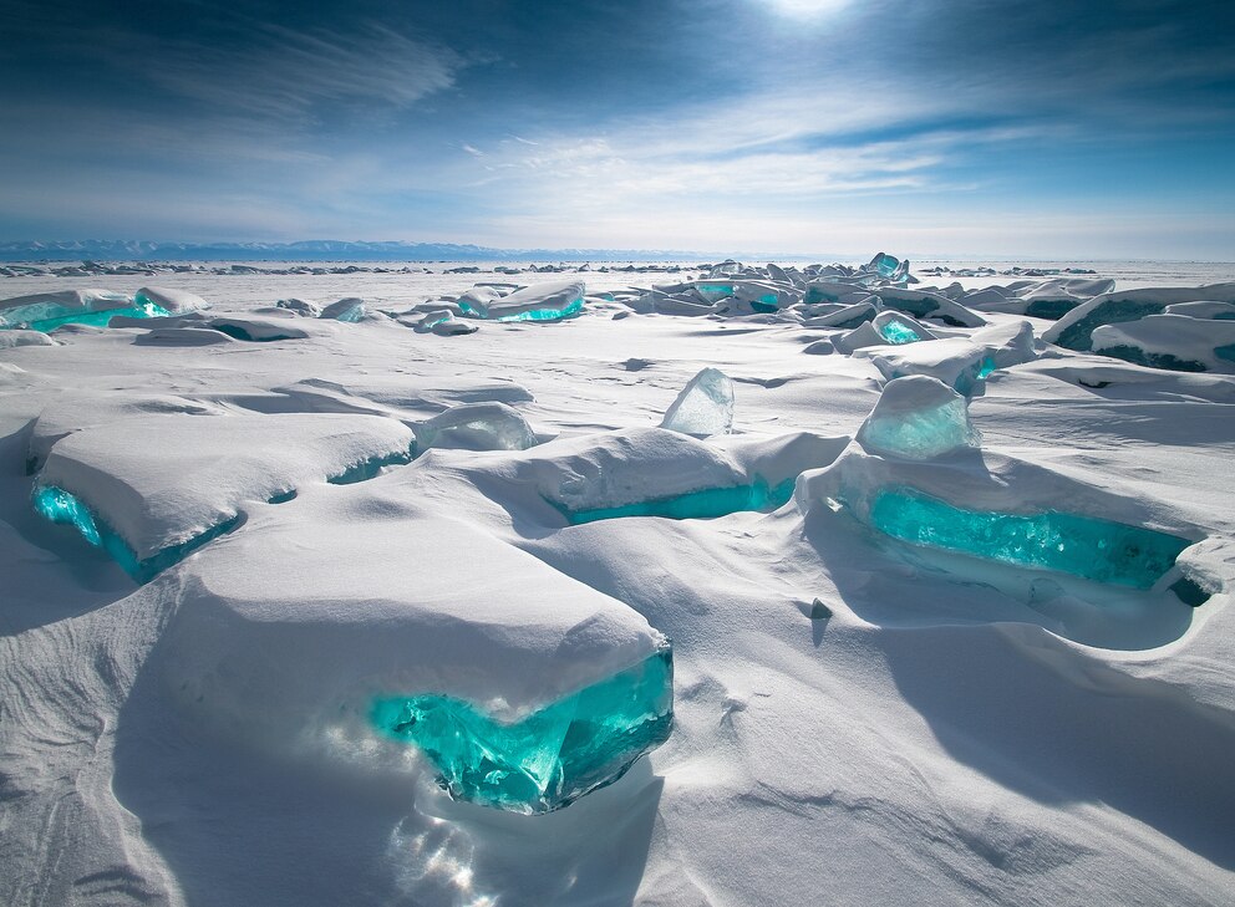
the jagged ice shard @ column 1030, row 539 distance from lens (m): 2.49
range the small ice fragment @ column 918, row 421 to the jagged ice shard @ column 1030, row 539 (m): 0.58
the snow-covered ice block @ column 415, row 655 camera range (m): 1.63
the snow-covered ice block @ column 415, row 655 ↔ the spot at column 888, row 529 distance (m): 1.73
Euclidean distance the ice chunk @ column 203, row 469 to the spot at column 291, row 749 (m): 1.20
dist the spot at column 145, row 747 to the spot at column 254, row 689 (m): 0.26
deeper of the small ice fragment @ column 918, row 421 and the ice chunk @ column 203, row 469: small ice fragment
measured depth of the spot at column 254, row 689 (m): 1.67
